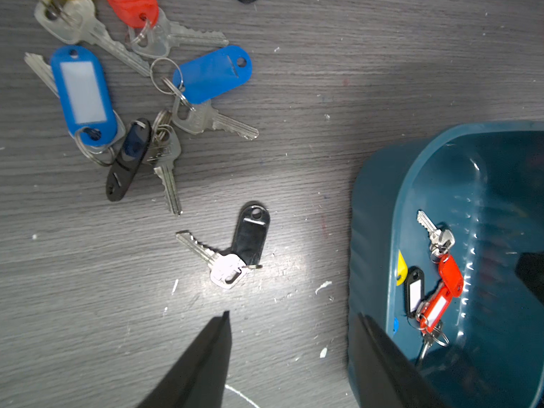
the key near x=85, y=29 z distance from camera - 0.124 m
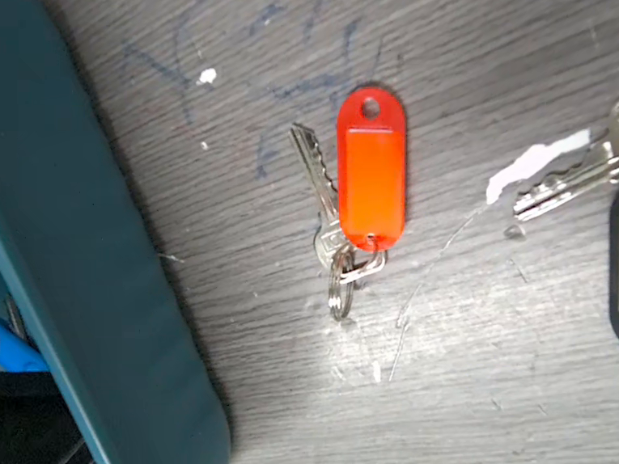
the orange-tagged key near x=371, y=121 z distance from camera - 0.170 m
